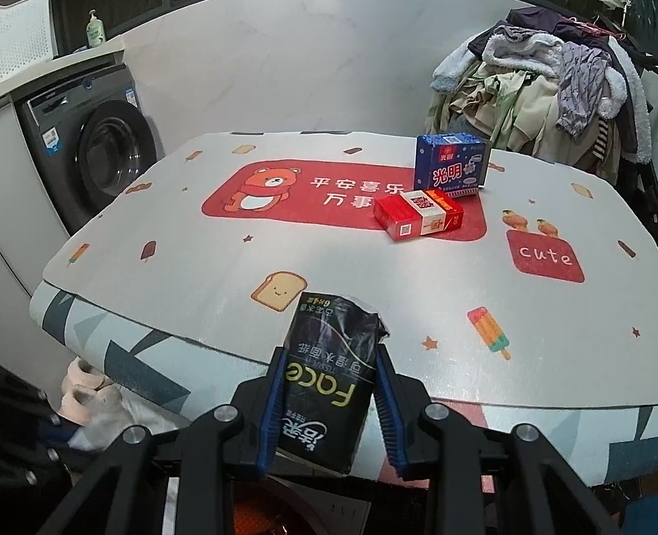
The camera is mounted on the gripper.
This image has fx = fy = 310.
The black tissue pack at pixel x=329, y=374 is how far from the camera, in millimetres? It's 105 millimetres away.
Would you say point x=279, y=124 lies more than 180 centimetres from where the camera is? no
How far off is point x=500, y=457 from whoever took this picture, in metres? Looks like 0.061 metres.
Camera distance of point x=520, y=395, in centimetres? Its depth is about 17.8 centimetres.
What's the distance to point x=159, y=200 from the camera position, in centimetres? Maybe 45.1 centimetres.
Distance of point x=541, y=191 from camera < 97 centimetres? yes
